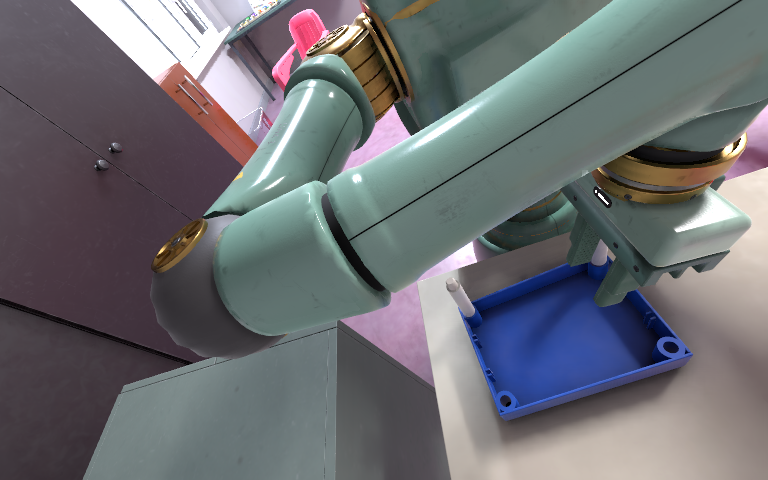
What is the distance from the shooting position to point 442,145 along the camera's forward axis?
0.458 ft

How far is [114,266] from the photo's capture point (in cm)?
93.8

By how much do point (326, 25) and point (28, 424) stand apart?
171.70 inches

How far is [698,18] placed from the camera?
11.8 centimetres

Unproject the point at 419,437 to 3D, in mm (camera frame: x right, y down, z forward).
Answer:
(83, 459, 748)

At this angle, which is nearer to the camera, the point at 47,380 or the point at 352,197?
the point at 352,197

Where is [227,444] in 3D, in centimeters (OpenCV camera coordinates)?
(-26.5, 34.7, 54.5)

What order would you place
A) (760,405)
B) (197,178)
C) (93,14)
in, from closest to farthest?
(760,405)
(197,178)
(93,14)

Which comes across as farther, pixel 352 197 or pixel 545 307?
pixel 545 307

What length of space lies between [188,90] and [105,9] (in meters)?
1.474

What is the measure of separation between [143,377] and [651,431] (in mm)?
1150

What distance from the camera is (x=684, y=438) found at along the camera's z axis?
33.1 cm

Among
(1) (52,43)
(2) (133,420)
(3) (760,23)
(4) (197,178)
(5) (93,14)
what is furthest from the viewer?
(5) (93,14)

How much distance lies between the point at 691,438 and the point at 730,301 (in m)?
0.166

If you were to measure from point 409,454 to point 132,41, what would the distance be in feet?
10.581

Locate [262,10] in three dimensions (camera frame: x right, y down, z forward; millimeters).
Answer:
(-1287, -2430, 3406)

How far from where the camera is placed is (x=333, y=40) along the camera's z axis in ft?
1.179

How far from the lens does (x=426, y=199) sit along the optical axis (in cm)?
13.8

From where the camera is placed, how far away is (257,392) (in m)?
0.579

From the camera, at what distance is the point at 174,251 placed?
180mm

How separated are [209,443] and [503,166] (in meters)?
0.677

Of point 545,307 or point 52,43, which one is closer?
point 545,307

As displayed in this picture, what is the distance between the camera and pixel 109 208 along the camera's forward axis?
0.982 metres
